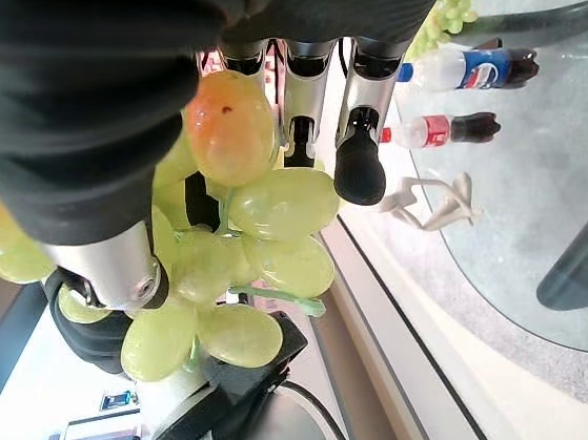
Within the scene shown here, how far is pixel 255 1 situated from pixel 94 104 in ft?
0.136

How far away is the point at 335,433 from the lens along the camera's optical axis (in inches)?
9.13

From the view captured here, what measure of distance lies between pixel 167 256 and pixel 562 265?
631 mm

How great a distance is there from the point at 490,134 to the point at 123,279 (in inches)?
27.29

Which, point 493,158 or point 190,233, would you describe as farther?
point 493,158

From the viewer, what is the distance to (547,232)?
56.0 cm

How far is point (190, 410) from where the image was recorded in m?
0.181

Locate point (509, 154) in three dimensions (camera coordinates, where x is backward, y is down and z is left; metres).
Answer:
(-0.609, -0.114, -0.379)

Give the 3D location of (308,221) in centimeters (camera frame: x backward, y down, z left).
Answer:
(-12.8, 0.1, -0.6)

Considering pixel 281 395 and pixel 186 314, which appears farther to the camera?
pixel 281 395

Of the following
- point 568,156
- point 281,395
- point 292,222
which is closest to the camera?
point 292,222

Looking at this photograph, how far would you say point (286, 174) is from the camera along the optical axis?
0.129 meters

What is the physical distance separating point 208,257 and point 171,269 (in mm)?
15

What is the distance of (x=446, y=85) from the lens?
537 millimetres

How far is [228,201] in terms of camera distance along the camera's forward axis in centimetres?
13.1

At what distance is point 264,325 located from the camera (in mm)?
147

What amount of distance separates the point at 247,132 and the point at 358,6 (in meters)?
0.048

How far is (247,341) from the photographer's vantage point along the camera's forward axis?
139mm

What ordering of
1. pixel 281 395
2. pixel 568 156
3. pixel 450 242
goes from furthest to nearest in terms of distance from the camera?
pixel 450 242, pixel 568 156, pixel 281 395

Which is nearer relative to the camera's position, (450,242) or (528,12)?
(528,12)

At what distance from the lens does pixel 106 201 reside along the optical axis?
0.059 meters

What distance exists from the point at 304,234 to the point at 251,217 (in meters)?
0.023

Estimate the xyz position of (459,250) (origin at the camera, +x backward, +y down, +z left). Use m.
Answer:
(-0.769, 0.071, -0.373)
